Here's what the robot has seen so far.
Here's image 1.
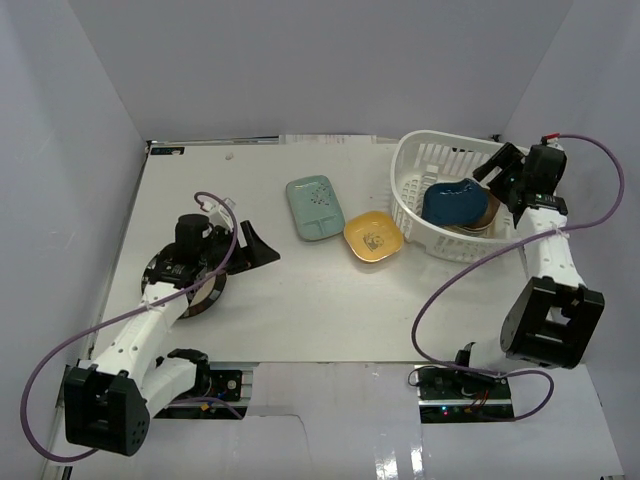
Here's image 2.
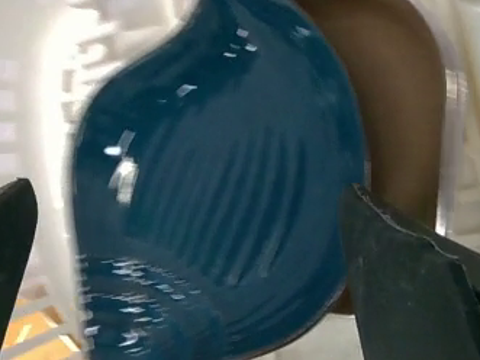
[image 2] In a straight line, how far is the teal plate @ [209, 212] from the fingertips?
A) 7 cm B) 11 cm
B)

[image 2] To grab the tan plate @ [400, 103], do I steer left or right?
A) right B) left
A)

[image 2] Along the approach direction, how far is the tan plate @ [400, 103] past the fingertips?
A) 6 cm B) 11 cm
A)

